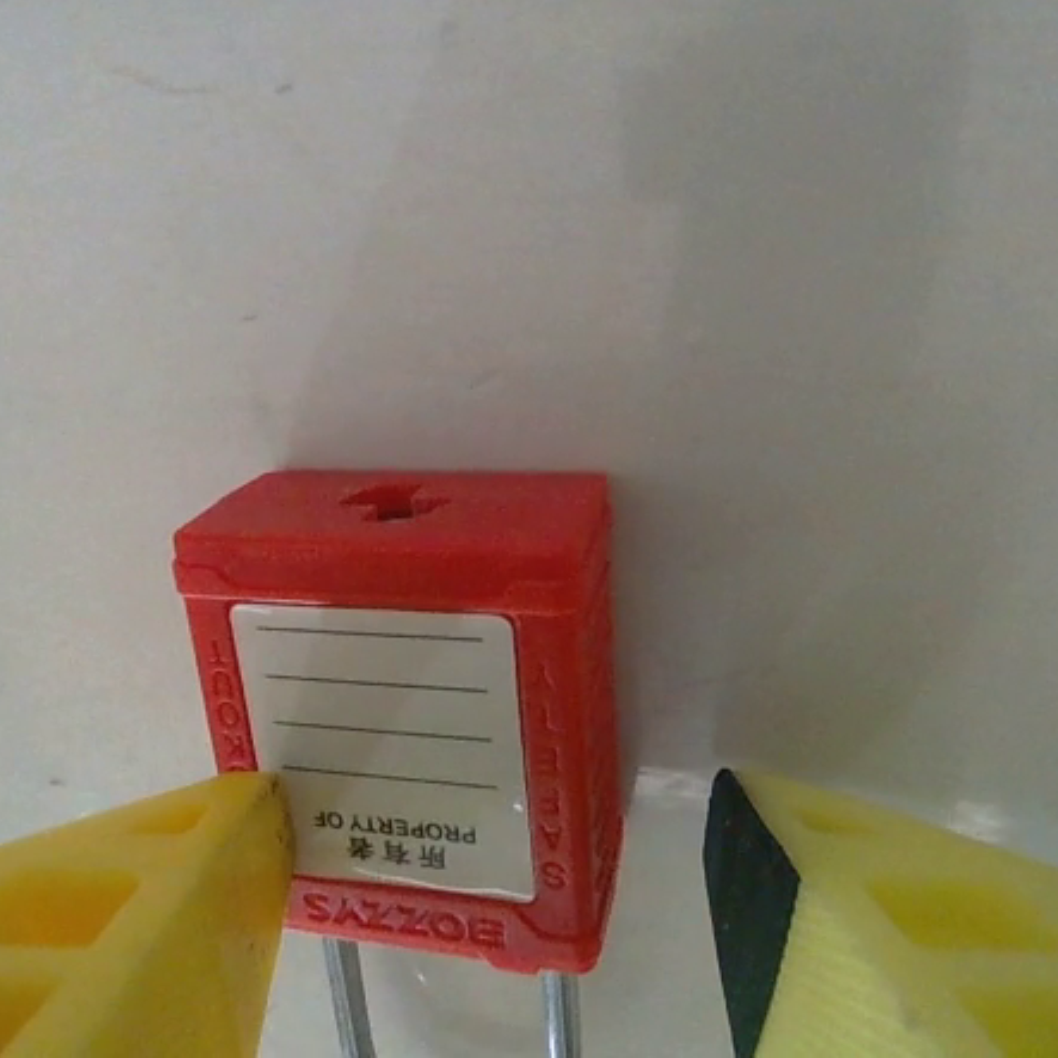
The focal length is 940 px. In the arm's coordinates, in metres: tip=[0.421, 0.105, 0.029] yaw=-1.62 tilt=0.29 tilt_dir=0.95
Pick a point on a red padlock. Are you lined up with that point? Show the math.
Red padlock: pixel (409, 677)
Spot straight below the gripper: (500, 820)
Error right in the picture ~ -0.007 m
Error up in the picture ~ 0.019 m
Picture right, in the arm's axes = (cos(yaw), sin(yaw)) = (cos(-1.62), sin(-1.62)) = (-0.049, -0.999)
Picture up, in the arm's axes = (-sin(yaw), cos(yaw)) = (0.999, -0.049)
Move = error right * picture right + error up * picture up = -0.007 * (-0.049, -0.999) + 0.019 * (0.999, -0.049) = (0.019, 0.006) m
New position = tip + move = (0.421, 0.105) + (0.019, 0.006) = (0.440, 0.111) m
Distance to move = sqrt(0.019**2 + 0.006**2) = 0.01992 m
Lined up (within 0.02 m)? 0.01992 < 0.02, so yes
